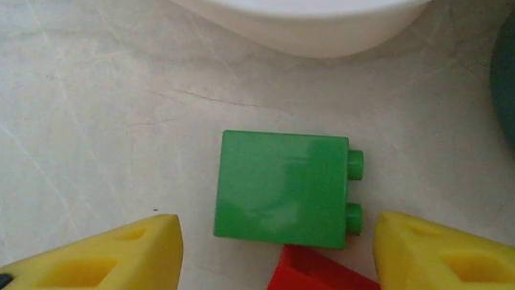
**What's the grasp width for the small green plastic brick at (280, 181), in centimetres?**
Somewhere near 3.9 centimetres.

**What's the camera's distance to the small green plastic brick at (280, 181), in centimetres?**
That's 11.0 centimetres.

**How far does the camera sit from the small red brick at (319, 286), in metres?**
Roughly 0.097 metres from the viewpoint.

